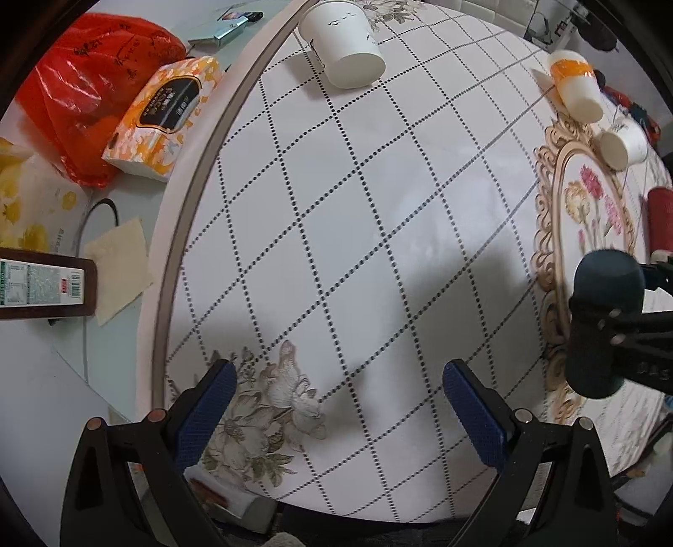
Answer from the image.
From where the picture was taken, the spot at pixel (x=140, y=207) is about 8.2 in away.
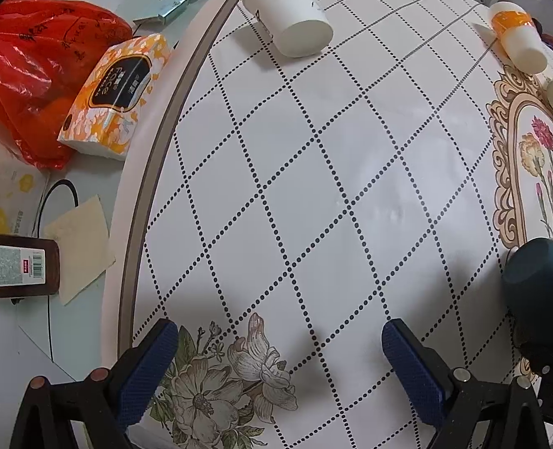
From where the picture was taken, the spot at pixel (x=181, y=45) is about 9.4 in away.
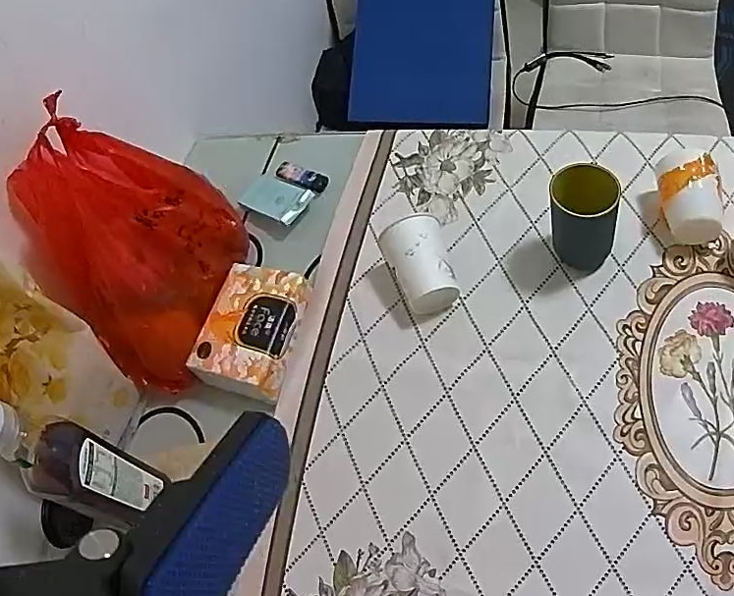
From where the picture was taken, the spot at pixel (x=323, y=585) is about 20.8 in away.
